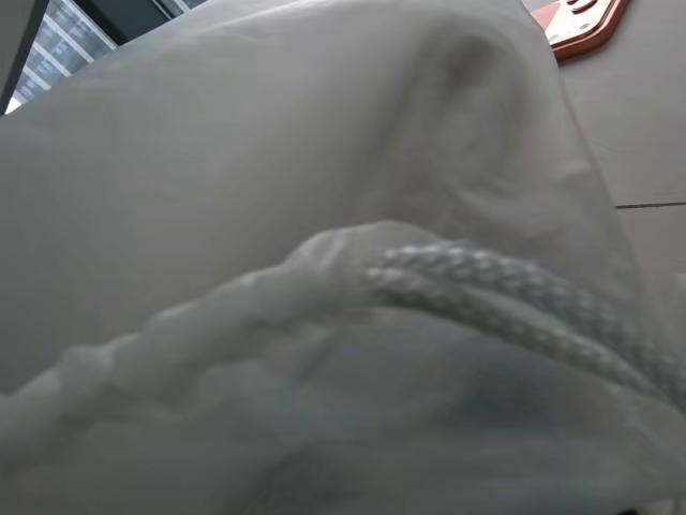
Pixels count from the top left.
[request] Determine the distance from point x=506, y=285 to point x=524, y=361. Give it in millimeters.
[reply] 28
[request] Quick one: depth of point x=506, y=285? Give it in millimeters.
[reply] 155
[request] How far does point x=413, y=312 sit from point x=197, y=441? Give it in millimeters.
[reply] 92
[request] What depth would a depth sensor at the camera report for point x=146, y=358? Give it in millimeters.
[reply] 166
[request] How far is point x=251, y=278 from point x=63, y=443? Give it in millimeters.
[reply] 97
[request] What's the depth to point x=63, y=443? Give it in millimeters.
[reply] 163
